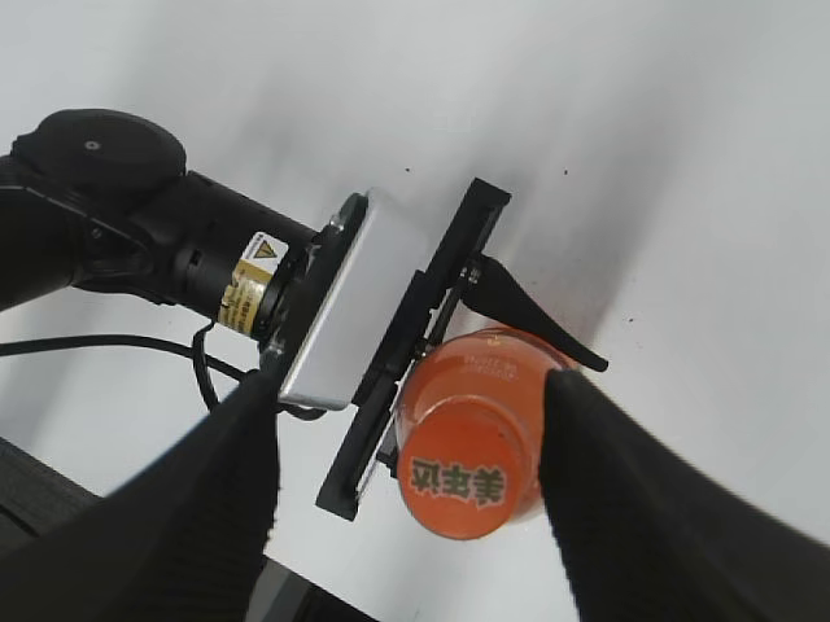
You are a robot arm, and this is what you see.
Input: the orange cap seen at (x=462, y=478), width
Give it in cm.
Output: My estimate is 2.9 cm.
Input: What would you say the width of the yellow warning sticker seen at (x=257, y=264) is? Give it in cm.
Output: Roughly 1.4 cm.
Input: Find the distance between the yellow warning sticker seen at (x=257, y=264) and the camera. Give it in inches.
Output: Depth: 10.1 in.
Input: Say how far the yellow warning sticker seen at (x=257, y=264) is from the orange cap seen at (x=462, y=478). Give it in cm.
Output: roughly 14.6 cm
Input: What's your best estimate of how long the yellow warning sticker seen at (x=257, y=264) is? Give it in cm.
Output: 4.3 cm or so.
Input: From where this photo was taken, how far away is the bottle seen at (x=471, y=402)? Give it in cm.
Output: I'd say 15.7 cm.
